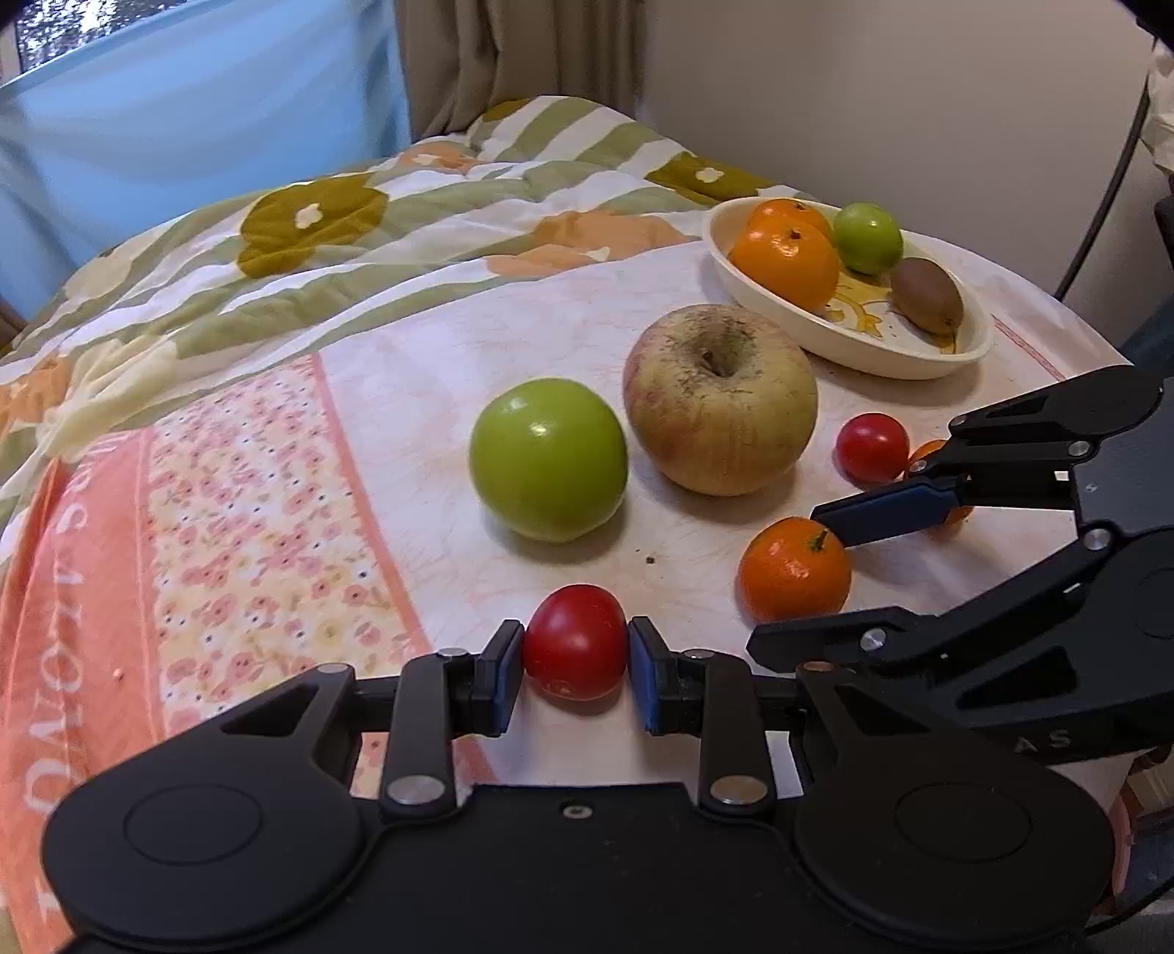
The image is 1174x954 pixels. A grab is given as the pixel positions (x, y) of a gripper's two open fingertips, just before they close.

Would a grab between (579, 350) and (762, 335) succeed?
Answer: No

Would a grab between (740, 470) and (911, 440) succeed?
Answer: No

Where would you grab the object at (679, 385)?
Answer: [[600, 392], [828, 432]]

